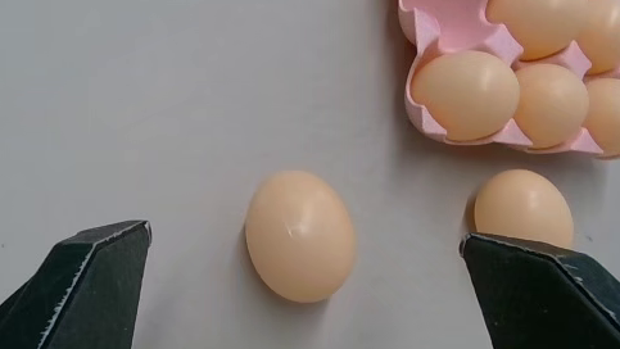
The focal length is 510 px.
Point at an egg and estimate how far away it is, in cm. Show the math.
Pixel: (519, 204)
Endpoints: (477, 196), (570, 213)
Apparent size = √((570 − 477)² + (213 − 196)²) = 95 px
Actual size ≈ 3.9 cm
Distance from the camera = focal length × actual size ÷ apparent size = 510 × 3.9 ÷ 95 = 20.9 cm
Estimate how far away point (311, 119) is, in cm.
22.4
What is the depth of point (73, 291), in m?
0.066
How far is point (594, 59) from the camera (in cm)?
25.0
